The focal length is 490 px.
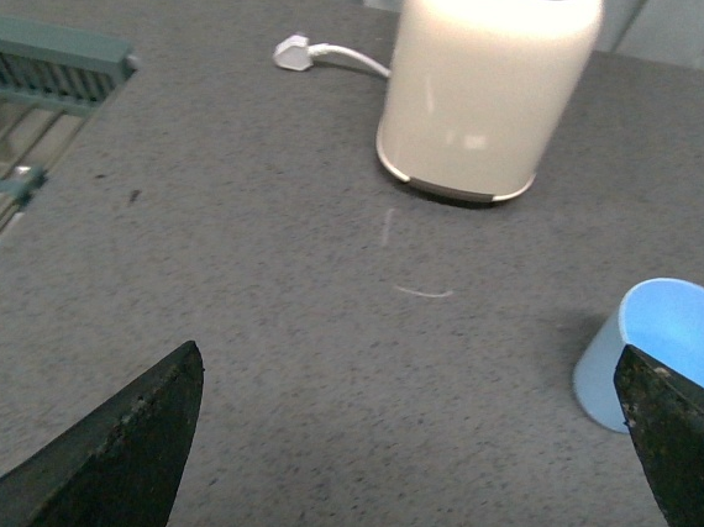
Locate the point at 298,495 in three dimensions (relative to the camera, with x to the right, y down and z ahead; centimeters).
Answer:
(-3.1, 13.4, 28.2)

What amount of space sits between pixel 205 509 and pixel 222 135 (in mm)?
316

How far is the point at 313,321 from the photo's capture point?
1.140ft

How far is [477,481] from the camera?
294 mm

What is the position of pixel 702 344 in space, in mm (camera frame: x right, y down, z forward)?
(212, 49, 292)

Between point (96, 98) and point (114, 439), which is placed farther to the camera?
point (96, 98)

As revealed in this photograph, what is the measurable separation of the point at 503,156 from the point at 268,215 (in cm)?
18.8

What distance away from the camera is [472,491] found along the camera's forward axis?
0.29 meters

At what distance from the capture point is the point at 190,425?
94 millimetres

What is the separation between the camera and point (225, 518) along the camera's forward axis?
0.27 meters

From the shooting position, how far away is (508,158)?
369mm

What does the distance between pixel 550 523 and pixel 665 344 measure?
5.36 inches

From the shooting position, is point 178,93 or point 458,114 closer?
point 458,114

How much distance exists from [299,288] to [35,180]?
0.910 feet

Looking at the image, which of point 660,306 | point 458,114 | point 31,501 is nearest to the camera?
point 31,501

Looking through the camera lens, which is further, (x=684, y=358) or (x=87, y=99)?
(x=87, y=99)

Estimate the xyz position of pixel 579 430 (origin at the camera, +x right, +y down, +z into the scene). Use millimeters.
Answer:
(148, 109, 315)

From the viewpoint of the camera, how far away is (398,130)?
1.259ft

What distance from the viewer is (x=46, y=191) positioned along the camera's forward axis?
15.90 inches

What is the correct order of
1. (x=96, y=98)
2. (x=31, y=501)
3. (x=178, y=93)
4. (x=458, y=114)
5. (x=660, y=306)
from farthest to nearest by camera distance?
1. (x=96, y=98)
2. (x=178, y=93)
3. (x=458, y=114)
4. (x=660, y=306)
5. (x=31, y=501)

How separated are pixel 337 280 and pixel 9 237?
25.2cm

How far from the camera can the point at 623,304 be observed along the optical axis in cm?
27.4

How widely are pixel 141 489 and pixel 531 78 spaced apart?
0.32m
